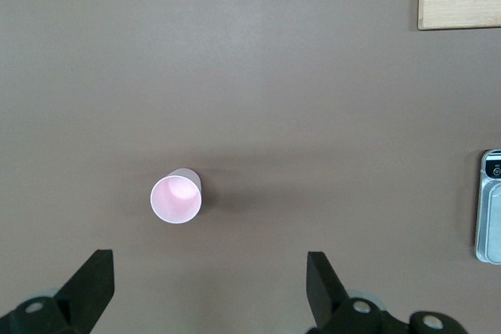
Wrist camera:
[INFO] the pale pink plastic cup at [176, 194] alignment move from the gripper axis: left 9 cm and down 8 cm
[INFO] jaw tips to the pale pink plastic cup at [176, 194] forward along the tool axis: 40 cm
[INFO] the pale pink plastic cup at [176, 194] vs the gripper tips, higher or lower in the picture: higher
